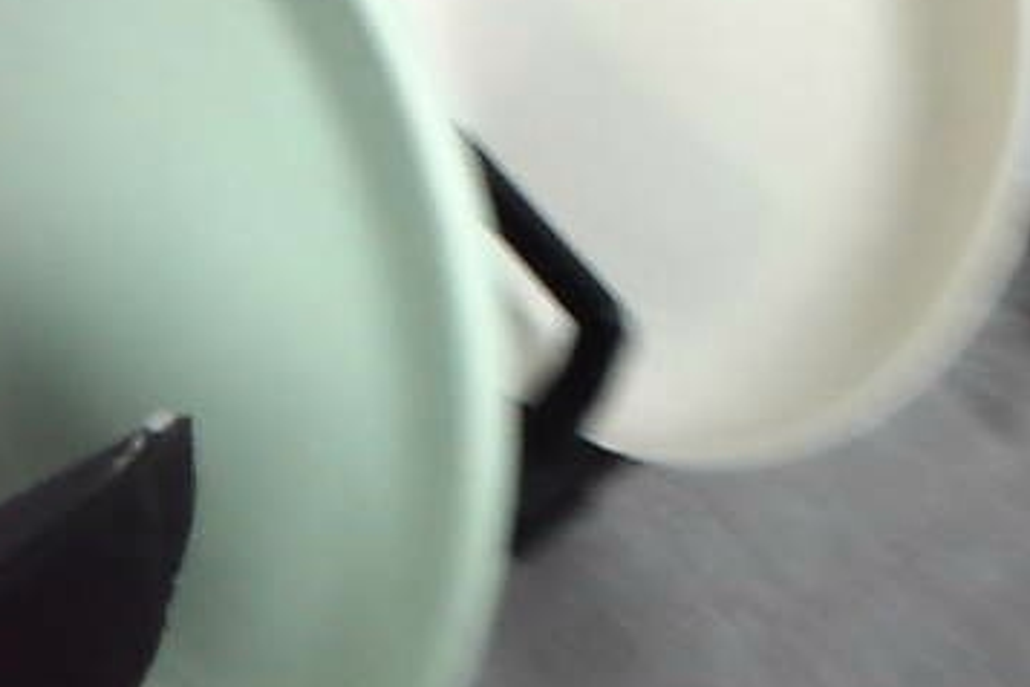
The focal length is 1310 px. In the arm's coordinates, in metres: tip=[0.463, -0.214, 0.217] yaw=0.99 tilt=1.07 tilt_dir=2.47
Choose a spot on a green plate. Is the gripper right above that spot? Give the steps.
Green plate: at (105, 272)
Where the gripper would land: below the image
Offset right in the image ≈ -0.088 m
Offset up in the image ≈ 0.086 m
Image right, in the arm's axes = (cos(yaw), sin(yaw)) = (cos(0.99), sin(0.99)) = (0.549, 0.836)
Image up, in the arm's axes = (-sin(yaw), cos(yaw)) = (-0.836, 0.549)
Move = offset right × image right + offset up × image up = -0.088 × (0.549, 0.836) + 0.086 × (-0.836, 0.549) = (-0.120, -0.026) m
Goal = tip + move = (0.463, -0.214) + (-0.120, -0.026) = (0.343, -0.240) m
Distance to move = √((-0.120)² + (-0.026)²) = 0.123 m
Lined up (within 0.02 m)? 0.123 ≥ 0.02, so no
